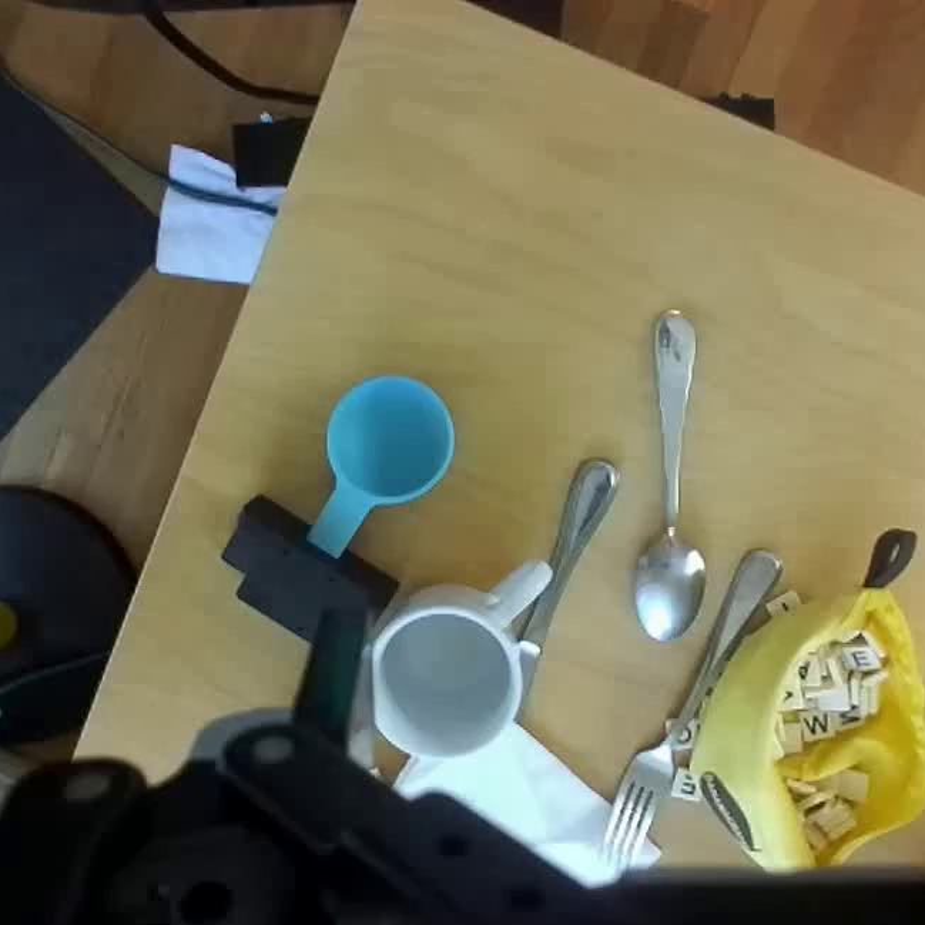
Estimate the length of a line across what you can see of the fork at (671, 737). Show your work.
True span ≈ 21.1 cm
Edges: (605, 860), (772, 553)
Apparent span = √((772 − 605)² + (860 − 553)²) = 349 px
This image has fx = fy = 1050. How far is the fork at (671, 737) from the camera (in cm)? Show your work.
Distance = focal length × true span / apparent span = 1050 × 21.1 / 349 = 63.5 cm
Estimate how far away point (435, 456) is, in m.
0.601
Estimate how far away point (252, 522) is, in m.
0.596
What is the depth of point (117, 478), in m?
1.389
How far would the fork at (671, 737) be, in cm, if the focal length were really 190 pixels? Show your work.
Distance = focal length × true span / apparent span = 190 × 21.1 / 349 = 11.5 cm
